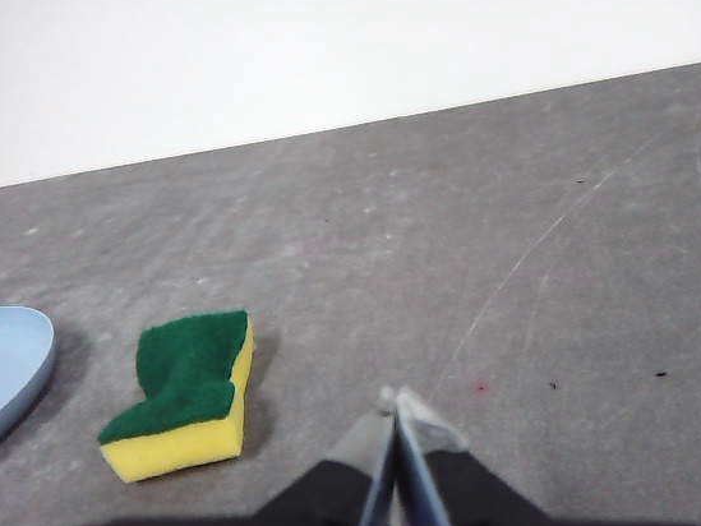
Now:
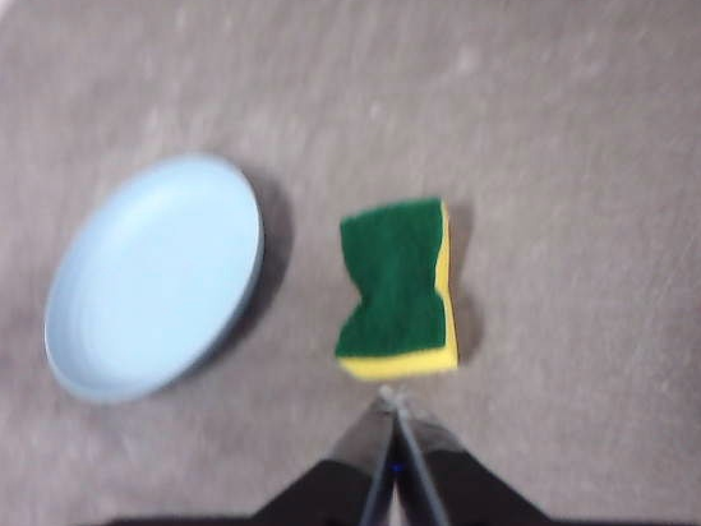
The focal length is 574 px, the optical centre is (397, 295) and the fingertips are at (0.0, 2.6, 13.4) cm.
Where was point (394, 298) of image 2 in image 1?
[181, 380]
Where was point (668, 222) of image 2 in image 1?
[443, 335]
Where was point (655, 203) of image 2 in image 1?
[434, 324]
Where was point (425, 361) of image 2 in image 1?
[203, 443]
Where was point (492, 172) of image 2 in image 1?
[300, 314]
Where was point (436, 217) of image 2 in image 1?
[240, 323]
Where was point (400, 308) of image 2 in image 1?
[186, 387]
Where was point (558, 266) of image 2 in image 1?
[352, 370]
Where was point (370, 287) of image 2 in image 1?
[158, 384]
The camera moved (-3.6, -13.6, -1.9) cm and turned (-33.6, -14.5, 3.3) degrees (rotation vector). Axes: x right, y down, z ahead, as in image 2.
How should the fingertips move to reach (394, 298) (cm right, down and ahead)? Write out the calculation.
Match in image 1: (181, 380)
Lens distortion: small
Corrected for the turn = (181, 380) rotated by (33.6, 14.5, -3.3) degrees = (323, 38)
Parallax in y = 38 - 298 = -260 px
Pixels from centre = 38 - 295 = -257 px
Depth = (focal length * move down - pixels from centre * move ahead) / parallax = (574 * (-13.6) - (-257) * (-1.9)) / (-260) = (-7806.4 - 488.3) / (-260) = -8294.7 / (-260) = 31.9 cm
Right of the camera = (x - centre x) * depth / focal length = (394 - 397) * 31.9 / 574 = -0.2 cm
Down from the camera = (y - centre y) * depth / focal length = (298 - 295) * 31.9 / 574 = 0.2 cm
From the fingertips = (right, down, depth) - fingertips = (-0.2, 0.2, 31.9) - (0.0, 2.6, 13.4) = (-0.2, -2.4, 18.5) cm
If I closed now, would that point be between the fingertips? no
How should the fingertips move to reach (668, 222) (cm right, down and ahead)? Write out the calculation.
Match in image 1: (443, 335)
Lens distortion: small
Corrected for the turn = (443, 335) rotated by (33.6, 14.5, -3.3) degrees = (611, -51)
Parallax in y = -51 - 222 = -273 px
Pixels from centre = -51 - 295 = -346 px
Depth = (focal length * move down - pixels from centre * move ahead) / parallax = (574 * (-13.6) - (-346) * (-1.9)) / (-273) = (-7806.4 - 657.4) / (-273) = -8463.8 / (-273) = 31.0 cm
Right of the camera = (x - centre x) * depth / focal length = (668 - 397) * 31.0 / 574 = 14.6 cm
Down from the camera = (y - centre y) * depth / focal length = (222 - 295) * 31.0 / 574 = -3.9 cm
From the fingertips = (right, down, depth) - fingertips = (14.6, -3.9, 31.0) - (0.0, 2.6, 13.4) = (14.6, -6.5, 17.6) cm
If I closed now, would that point be between the fingertips? no
